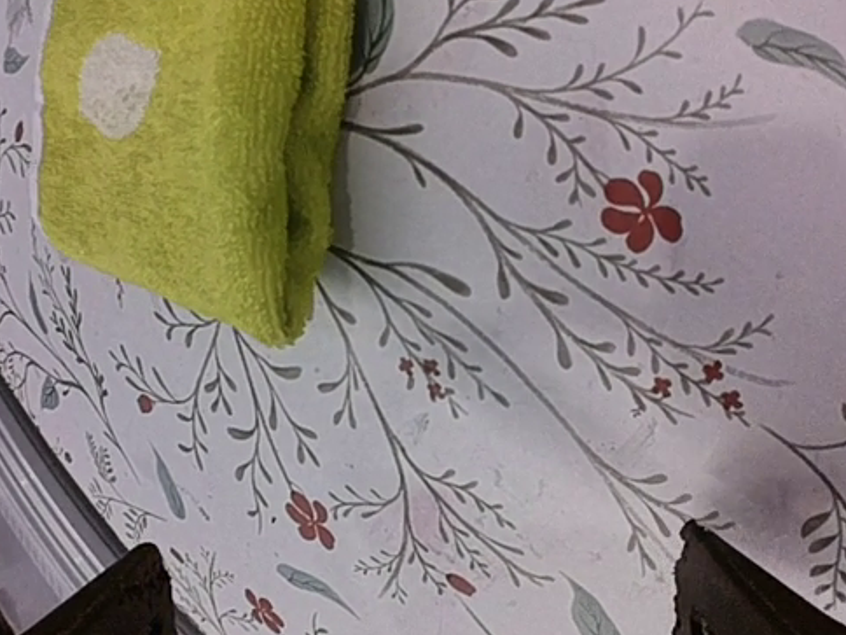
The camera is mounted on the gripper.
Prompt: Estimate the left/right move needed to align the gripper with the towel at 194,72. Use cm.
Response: 5.1 centimeters to the left, roughly.

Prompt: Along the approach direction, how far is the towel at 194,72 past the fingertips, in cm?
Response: The towel at 194,72: 6.8 centimeters.

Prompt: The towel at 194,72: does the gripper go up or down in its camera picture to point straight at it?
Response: Up from the camera's view.

